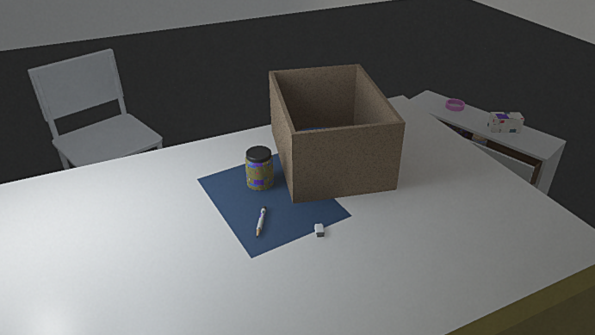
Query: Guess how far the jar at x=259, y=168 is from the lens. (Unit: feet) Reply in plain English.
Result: Measured from the camera, the jar at x=259, y=168 is 4.2 ft away.
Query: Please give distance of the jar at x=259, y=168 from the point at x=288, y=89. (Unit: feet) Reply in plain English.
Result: The distance from the jar at x=259, y=168 to the point at x=288, y=89 is 1.2 ft.
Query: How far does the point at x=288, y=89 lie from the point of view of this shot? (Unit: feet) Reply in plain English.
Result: In this image, the depth of the point at x=288, y=89 is roughly 4.9 ft.
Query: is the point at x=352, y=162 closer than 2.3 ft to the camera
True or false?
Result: False.
